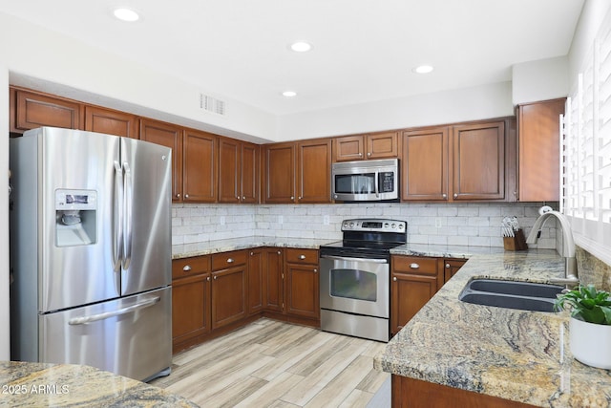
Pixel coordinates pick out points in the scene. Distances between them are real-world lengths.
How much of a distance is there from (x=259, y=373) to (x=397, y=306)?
4.60 feet

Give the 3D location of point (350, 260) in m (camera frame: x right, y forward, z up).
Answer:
(0.45, 3.70, -0.55)

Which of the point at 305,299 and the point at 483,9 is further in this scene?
the point at 305,299

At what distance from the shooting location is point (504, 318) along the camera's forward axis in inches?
52.4

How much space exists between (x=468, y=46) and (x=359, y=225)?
221cm

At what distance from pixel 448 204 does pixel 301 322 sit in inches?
78.2

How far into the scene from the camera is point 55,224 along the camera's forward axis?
7.13ft

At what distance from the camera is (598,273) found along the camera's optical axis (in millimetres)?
1570

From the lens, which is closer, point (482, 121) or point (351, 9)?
point (351, 9)

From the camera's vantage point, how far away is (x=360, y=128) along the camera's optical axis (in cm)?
403

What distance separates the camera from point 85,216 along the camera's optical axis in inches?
93.2

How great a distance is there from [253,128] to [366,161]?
4.20 ft

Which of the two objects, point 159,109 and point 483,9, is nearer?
point 483,9

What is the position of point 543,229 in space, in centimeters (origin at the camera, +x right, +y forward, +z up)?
(218, 344, -24)

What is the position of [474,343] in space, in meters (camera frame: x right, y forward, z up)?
(0.49, 1.09, -0.40)

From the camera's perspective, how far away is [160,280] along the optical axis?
278 cm

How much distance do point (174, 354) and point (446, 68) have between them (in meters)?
3.26

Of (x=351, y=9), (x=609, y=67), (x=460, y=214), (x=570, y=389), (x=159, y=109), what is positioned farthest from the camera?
(x=460, y=214)

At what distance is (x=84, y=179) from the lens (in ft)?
7.51

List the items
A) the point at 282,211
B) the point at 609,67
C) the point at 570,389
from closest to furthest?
the point at 570,389, the point at 609,67, the point at 282,211

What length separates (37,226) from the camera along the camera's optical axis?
212cm

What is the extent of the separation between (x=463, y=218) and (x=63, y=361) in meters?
3.48

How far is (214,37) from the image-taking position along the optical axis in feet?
8.06
